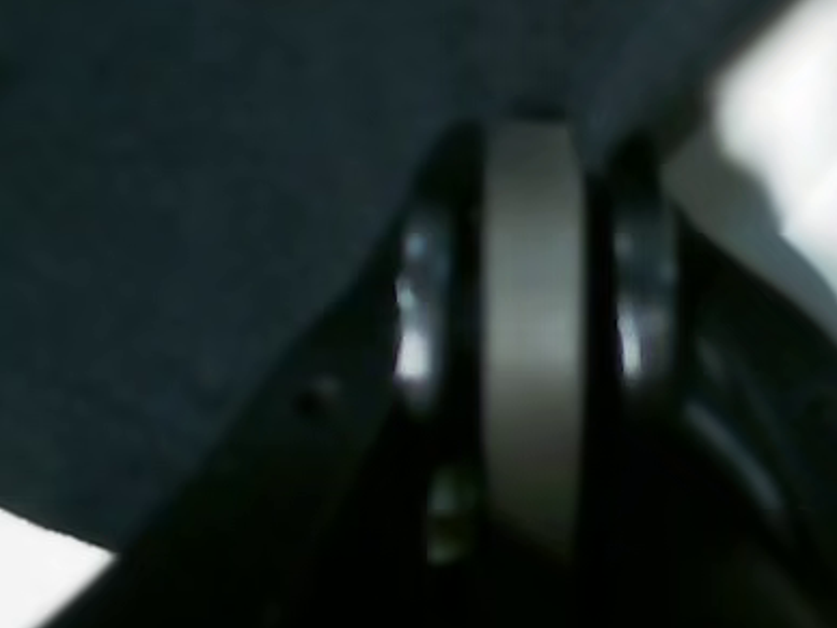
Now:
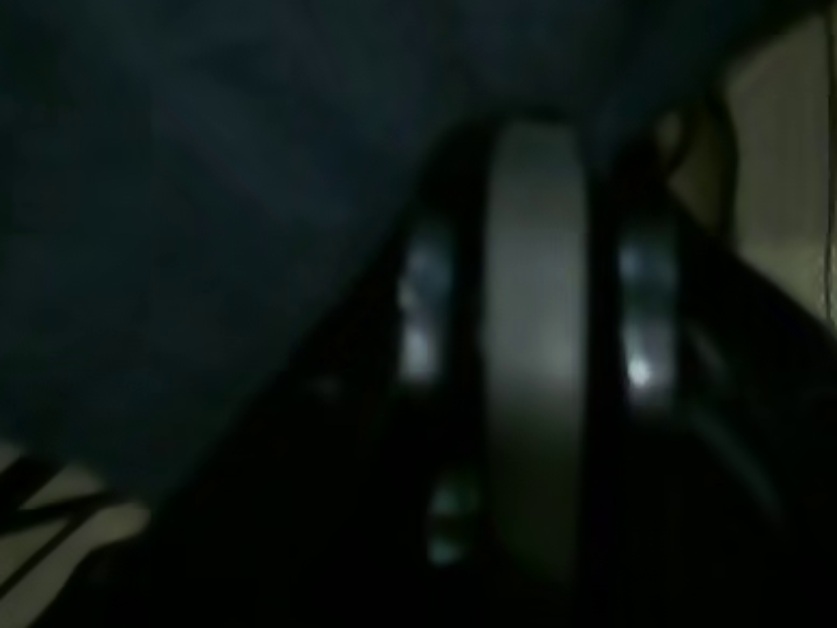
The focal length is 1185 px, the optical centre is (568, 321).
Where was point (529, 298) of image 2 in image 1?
moved
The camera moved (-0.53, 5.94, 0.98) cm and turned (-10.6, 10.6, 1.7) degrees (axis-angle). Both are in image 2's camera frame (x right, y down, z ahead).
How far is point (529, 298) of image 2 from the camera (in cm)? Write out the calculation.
Same point in image 1: it moved, so can't triangulate
Depth ≈ 9.2 cm
